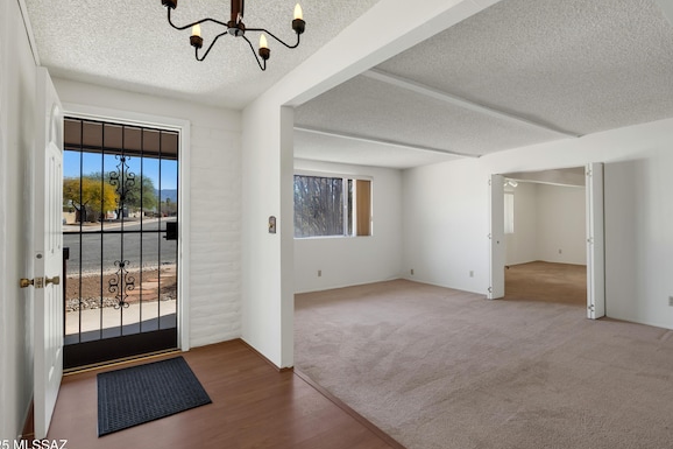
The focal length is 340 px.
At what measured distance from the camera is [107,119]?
3015mm

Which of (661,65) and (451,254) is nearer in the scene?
(661,65)

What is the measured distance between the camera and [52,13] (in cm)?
195

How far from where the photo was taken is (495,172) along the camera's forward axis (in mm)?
5767

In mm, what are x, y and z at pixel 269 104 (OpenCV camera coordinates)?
(-599, -1076, 3054)

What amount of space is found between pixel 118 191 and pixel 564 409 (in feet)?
14.2

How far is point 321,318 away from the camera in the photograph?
4487mm

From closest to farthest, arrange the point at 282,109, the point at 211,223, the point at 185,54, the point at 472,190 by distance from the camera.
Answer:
the point at 185,54, the point at 282,109, the point at 211,223, the point at 472,190

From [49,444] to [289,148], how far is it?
95.7 inches

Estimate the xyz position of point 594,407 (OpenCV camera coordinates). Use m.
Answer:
(1.74, 1.23, 2.31)

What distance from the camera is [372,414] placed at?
224 cm

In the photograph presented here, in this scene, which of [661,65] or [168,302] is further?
[168,302]

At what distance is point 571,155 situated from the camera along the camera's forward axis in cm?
484

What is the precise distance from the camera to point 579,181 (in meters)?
6.98

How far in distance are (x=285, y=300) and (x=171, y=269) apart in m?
3.88

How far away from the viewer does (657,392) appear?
2.50 metres

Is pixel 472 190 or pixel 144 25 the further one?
pixel 472 190

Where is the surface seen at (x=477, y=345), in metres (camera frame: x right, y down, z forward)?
(1.44, 1.23, 3.47)

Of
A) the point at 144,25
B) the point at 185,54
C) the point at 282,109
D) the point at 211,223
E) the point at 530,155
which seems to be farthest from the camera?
the point at 530,155

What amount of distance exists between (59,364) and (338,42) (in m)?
3.04

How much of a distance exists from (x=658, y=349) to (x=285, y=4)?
4.44 meters

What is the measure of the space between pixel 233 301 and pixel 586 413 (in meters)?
3.05

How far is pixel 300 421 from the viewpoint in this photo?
215cm
